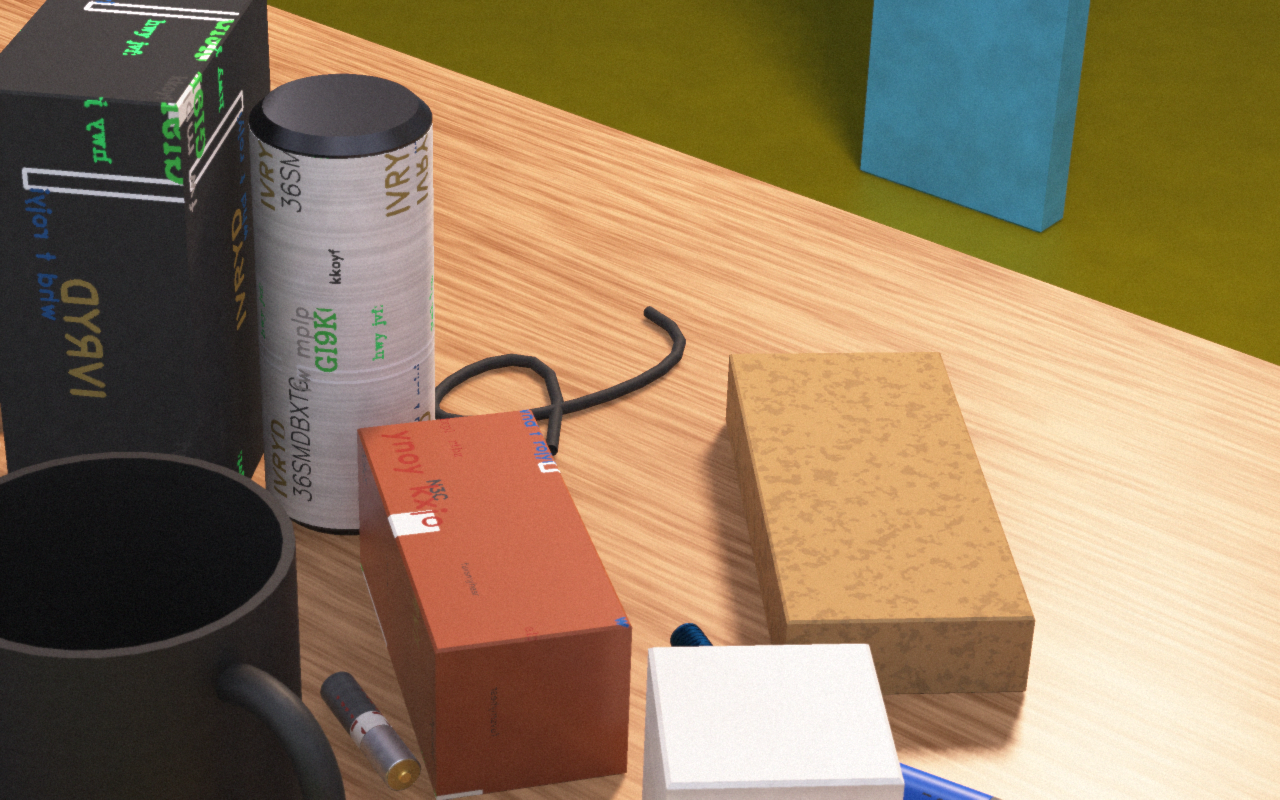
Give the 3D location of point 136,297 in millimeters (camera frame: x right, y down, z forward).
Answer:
(-142, -29, 740)

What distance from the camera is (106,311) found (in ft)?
2.438

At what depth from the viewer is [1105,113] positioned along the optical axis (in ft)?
11.273

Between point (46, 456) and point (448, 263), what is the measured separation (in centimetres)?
23.0

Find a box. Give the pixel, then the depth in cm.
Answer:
[876,519], 77.3 cm

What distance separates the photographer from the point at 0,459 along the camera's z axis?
836 millimetres

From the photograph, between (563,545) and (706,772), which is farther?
(563,545)

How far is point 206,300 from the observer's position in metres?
0.755

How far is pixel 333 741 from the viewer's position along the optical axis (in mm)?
716

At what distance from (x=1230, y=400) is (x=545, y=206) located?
0.274m

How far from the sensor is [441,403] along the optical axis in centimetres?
87.6

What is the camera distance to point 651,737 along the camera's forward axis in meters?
0.655

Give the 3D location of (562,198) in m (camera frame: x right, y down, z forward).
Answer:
(-0.030, -0.078, 1.014)

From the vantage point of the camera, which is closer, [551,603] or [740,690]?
[740,690]

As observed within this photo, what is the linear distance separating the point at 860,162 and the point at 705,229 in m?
2.310

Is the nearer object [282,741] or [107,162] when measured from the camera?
[282,741]

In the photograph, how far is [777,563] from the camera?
2.465 feet
